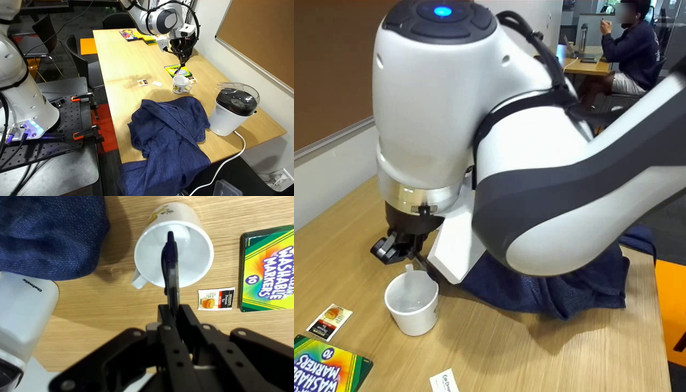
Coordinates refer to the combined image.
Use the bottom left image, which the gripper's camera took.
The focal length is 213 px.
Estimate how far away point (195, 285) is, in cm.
39.4
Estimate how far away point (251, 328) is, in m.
0.46
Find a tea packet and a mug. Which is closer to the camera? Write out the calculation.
Tea packet: pixel (216, 299), depth ≈ 40.8 cm
Mug: pixel (199, 253), depth ≈ 26.4 cm
Depths: 26.4 < 40.8
Answer: mug
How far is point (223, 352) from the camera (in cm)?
9.6
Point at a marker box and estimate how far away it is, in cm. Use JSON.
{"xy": [275, 271], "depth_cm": 34.1}
